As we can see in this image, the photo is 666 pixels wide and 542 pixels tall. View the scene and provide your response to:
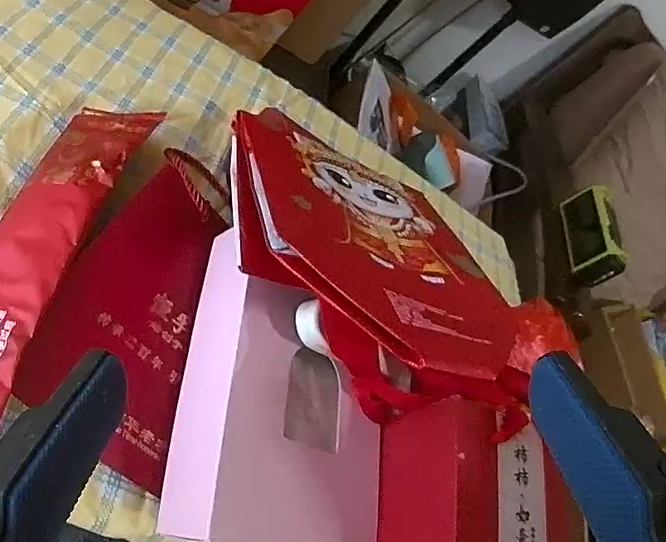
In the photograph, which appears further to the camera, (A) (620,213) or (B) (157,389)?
(A) (620,213)

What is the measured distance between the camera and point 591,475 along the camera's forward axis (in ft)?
0.267

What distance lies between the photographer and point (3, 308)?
7.85 inches

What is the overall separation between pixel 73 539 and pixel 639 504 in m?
0.301

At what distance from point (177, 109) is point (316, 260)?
0.742 feet

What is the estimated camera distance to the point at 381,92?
823 millimetres

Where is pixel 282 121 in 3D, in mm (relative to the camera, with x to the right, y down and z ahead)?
(-33, -98, 325)

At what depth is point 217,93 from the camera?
39.2 centimetres

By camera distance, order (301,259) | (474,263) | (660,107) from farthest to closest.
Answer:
(660,107)
(474,263)
(301,259)

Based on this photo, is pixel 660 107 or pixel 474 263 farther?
pixel 660 107

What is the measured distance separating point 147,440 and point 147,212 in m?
0.124

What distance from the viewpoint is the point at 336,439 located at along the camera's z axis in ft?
0.863

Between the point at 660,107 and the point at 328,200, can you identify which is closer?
the point at 328,200

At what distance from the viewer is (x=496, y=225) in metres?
0.928

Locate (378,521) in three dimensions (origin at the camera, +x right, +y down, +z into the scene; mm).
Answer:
(26, 141, 262)

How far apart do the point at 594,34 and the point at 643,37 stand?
127mm

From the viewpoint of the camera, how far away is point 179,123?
354mm

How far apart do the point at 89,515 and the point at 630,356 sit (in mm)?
1196

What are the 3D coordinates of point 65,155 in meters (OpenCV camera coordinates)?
(-0.158, -0.065, 0.268)

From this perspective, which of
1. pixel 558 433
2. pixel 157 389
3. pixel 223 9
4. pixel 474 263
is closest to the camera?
pixel 558 433

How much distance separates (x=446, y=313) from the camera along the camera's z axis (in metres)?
0.226

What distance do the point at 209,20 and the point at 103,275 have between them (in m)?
0.552

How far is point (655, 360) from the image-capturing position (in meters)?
1.054
